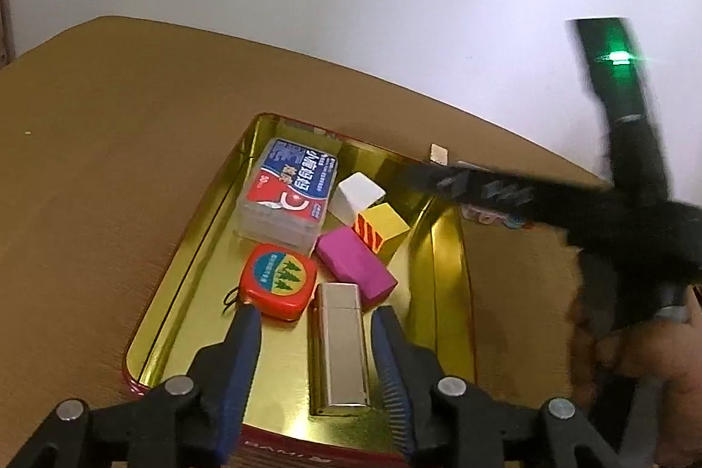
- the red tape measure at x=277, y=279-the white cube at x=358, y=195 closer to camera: the red tape measure
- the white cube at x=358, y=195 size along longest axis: 1.7 inches
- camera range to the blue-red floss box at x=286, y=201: 10.0 inches
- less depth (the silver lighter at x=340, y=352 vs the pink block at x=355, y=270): the silver lighter
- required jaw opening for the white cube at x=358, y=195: 1.2 inches
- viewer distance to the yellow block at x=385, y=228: 10.6 inches
